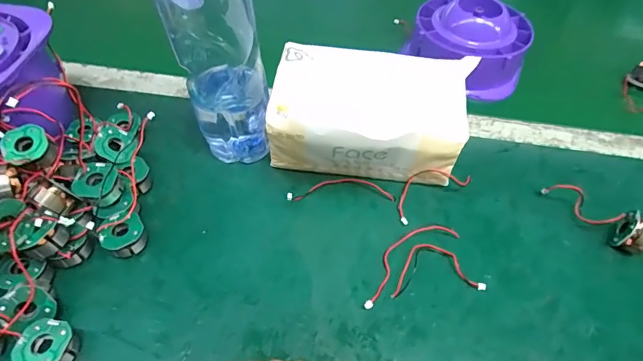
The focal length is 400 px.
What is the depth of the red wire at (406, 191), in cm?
34.1
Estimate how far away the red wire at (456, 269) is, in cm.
29.7
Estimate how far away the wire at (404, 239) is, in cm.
30.5
